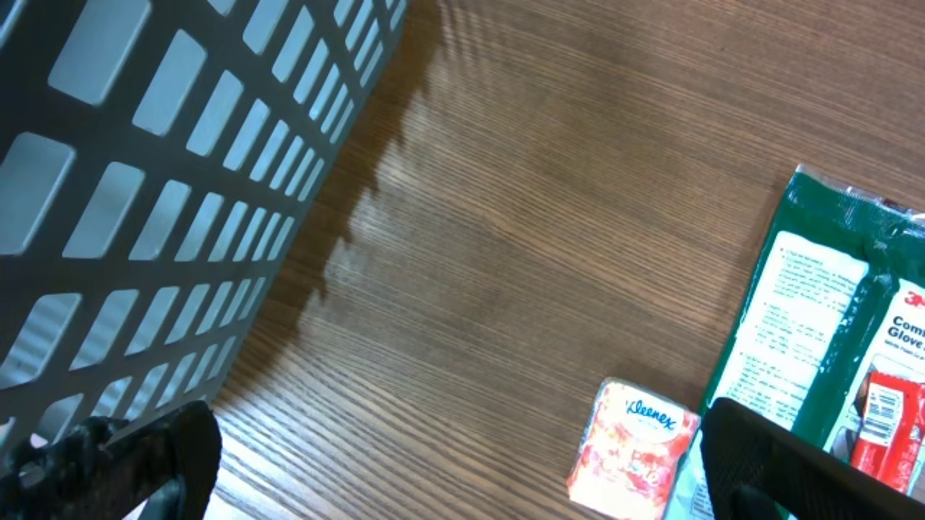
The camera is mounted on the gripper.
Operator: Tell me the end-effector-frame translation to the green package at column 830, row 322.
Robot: 0.218 m to the right, 0.082 m down, 0.162 m forward
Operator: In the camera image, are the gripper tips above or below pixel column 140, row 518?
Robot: above
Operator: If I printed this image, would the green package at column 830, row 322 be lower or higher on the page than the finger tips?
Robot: higher
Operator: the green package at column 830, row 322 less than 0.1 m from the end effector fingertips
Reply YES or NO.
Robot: NO
